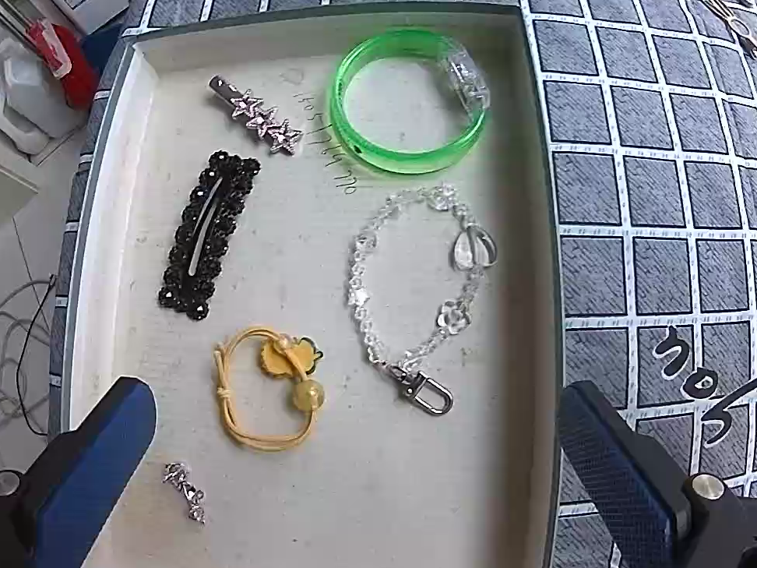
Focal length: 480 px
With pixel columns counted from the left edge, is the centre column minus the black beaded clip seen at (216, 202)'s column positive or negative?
positive
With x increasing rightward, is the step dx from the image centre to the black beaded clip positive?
no
